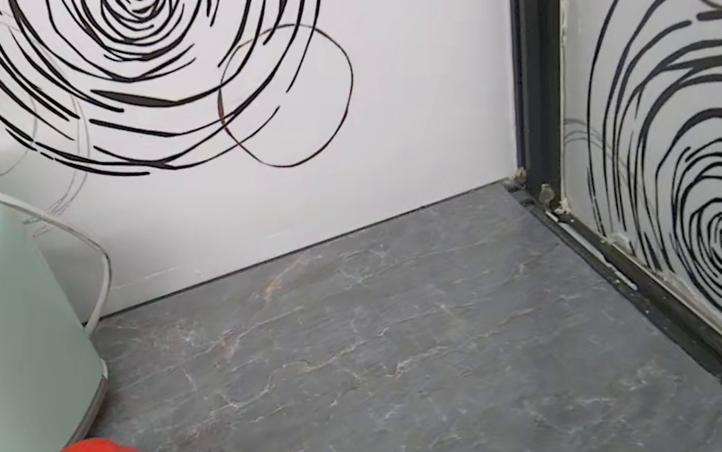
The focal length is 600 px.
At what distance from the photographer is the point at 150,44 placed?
0.502m

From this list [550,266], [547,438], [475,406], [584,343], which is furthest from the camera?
[550,266]

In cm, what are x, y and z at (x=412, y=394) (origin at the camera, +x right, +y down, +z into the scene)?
(3.1, 10.2, 38.9)

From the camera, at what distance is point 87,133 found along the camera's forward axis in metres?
0.515

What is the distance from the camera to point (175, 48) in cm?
50.8

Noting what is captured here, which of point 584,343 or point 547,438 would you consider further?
point 584,343

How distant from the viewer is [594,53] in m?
0.521

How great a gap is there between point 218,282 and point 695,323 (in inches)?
14.87

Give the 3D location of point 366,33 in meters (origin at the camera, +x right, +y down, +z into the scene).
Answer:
(0.000, -0.150, 0.542)

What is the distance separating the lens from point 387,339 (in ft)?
1.439

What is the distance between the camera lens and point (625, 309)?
41.8cm

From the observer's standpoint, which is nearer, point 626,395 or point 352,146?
point 626,395

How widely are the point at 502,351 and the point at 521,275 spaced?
77 millimetres

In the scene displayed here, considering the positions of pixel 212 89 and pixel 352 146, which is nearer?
pixel 212 89

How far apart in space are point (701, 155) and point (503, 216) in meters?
0.151

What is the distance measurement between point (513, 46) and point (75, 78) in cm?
38.0

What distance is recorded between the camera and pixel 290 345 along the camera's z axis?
0.453 metres

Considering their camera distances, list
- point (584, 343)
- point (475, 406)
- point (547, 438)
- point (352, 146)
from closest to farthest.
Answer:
point (547, 438) < point (475, 406) < point (584, 343) < point (352, 146)

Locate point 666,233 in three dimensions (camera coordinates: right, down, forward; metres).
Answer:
(0.220, 0.009, 0.488)

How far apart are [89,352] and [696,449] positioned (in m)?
0.382

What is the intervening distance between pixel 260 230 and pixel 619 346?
1.074 ft

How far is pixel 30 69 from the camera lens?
0.486 metres

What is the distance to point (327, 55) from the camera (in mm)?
541
